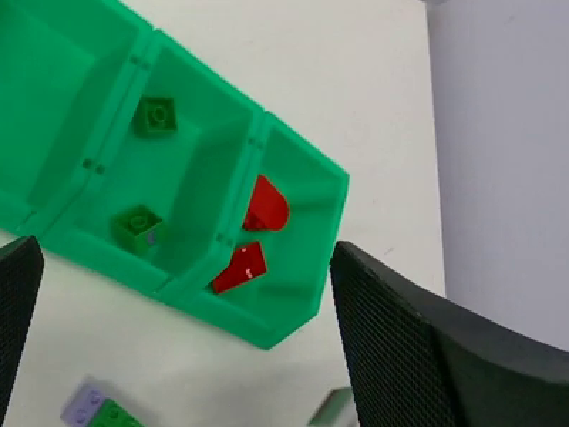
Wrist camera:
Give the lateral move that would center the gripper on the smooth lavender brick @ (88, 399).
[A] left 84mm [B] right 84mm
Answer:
A
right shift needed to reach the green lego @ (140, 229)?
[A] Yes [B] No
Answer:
B
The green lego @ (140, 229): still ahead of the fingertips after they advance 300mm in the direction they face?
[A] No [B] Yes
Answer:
A
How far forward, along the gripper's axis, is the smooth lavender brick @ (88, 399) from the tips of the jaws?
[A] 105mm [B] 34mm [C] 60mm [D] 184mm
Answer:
C
